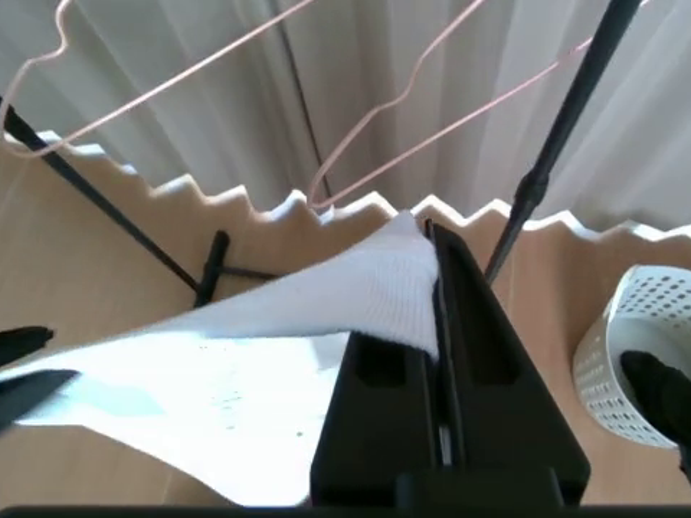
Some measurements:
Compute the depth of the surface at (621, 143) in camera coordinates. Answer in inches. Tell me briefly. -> In camera coordinates, the surface at (621, 143) has a depth of 39.5 in.
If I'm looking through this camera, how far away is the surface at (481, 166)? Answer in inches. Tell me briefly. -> The z-distance from the camera to the surface at (481, 166) is 45.1 in.
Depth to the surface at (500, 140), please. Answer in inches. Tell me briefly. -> Seen from the camera, the surface at (500, 140) lies at a depth of 42.2 in.
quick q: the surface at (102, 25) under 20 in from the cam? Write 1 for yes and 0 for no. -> 0
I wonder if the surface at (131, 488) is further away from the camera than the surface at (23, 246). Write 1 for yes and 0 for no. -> 0
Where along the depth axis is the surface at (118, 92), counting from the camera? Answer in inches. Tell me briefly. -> The distance from the camera to the surface at (118, 92) is 47.4 in.
